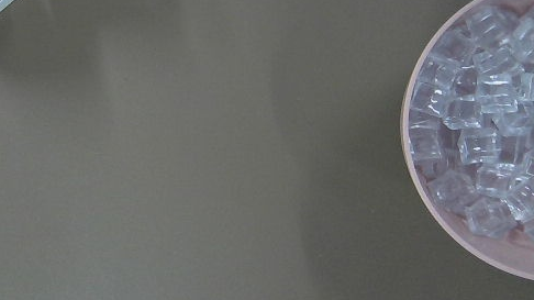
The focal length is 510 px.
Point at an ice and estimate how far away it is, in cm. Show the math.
Location: (490, 218)
Edge pixels: (469, 229), (508, 208)
Apparent span = √((508 - 469)² + (229 - 208)²) = 44 px
Physical span ≈ 3.2 cm
Depth = focal length · physical span / apparent span = 510 · 3.2 / 44 = 37.1 cm
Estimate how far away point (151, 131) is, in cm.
46.3
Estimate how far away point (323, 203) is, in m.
0.44
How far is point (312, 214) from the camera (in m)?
0.44
